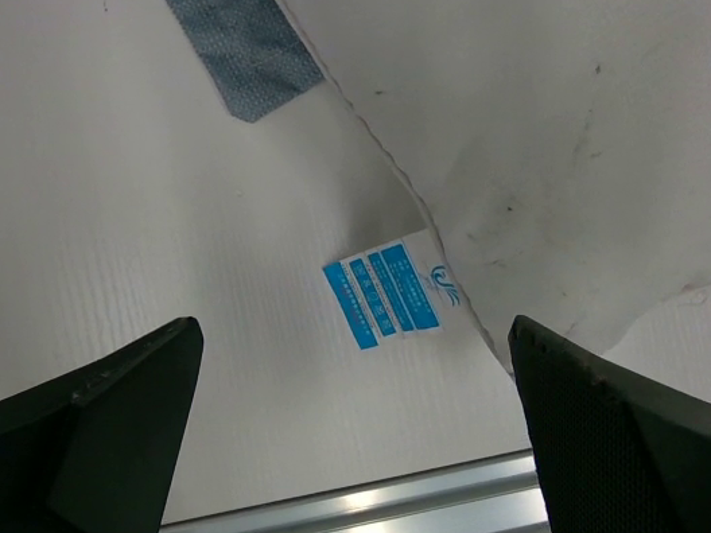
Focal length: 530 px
1. How far into the scene is the spot at pixel x=338, y=467, counting from the camera?
Approx. 28.7cm
2. Is the spot at pixel x=563, y=482 more than 5cm from where the picture was taken? Reply YES or NO.
YES
3. I'm checking: the spot at pixel x=249, y=338 further than 50cm from the camera? Reply YES or NO.
NO
4. Tell me if the spot at pixel x=465, y=513 is nearer to the camera than 60cm. Reply YES or NO.
YES
5. In this picture, how far from the camera is the spot at pixel x=54, y=351?
Approx. 27.3cm
6. How much distance separates the camera from the spot at pixel x=403, y=502?
Approx. 29.0cm
7. Find the distance between the spot at pixel x=143, y=395 and the camera.
Approx. 11.2cm
